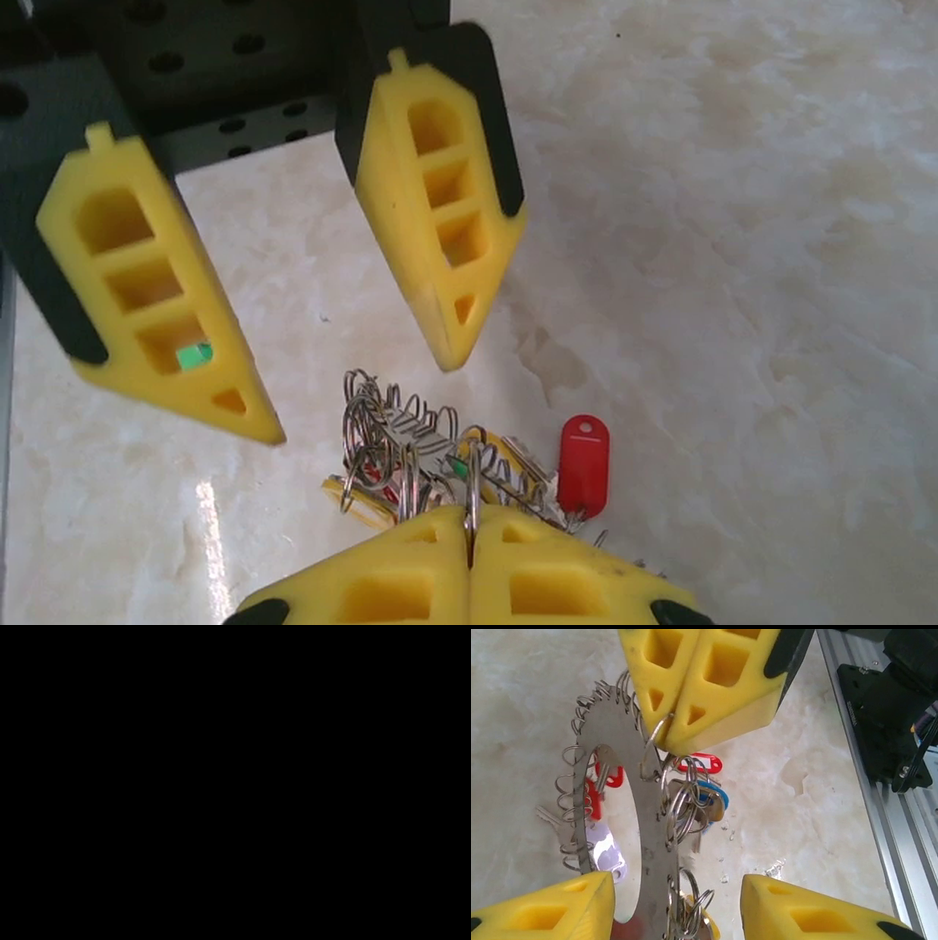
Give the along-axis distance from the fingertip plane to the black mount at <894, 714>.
0.278 m
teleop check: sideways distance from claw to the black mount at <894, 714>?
0.244 m right
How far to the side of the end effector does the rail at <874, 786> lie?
0.208 m right
